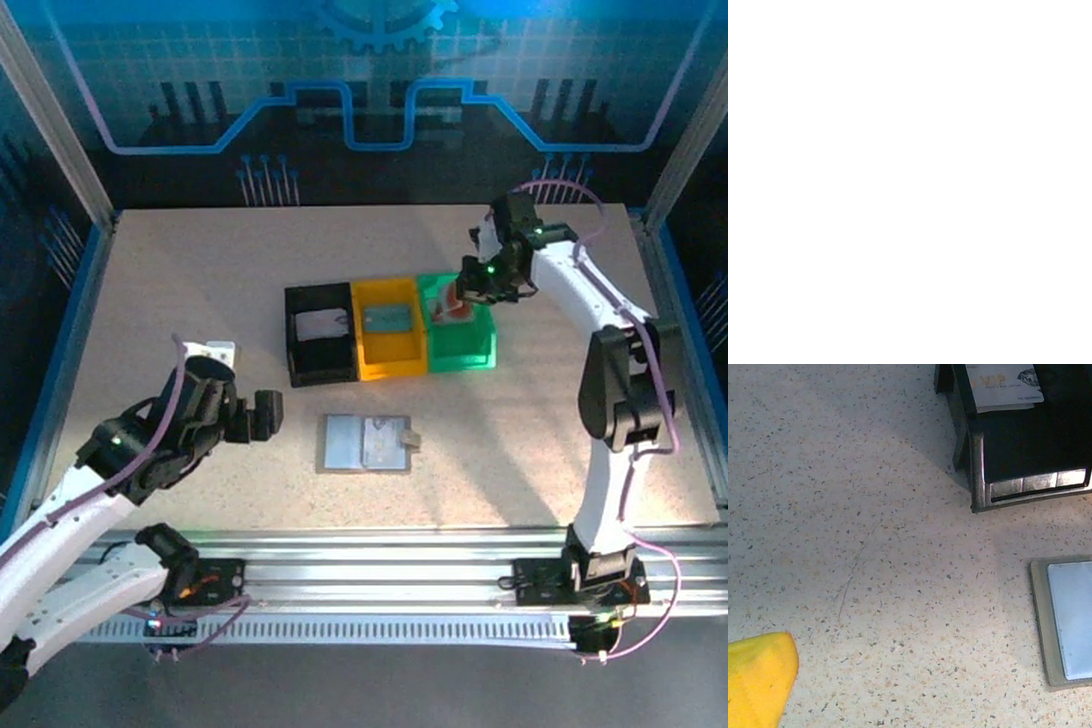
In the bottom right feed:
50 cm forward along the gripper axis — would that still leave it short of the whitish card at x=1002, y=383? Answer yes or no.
no
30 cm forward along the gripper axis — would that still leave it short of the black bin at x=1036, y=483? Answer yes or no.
no
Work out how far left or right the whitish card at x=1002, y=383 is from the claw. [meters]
I'd say 0.045 m to the right.
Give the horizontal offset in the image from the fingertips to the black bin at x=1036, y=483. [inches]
Best guess: 2.6 in to the right.
